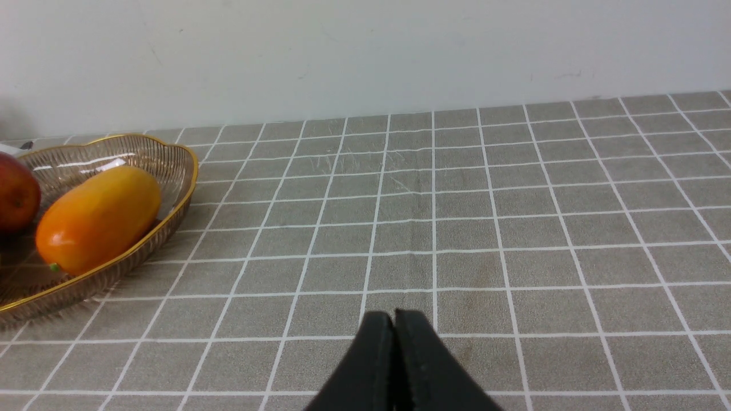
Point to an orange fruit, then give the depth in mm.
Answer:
(x=97, y=217), 371 mm
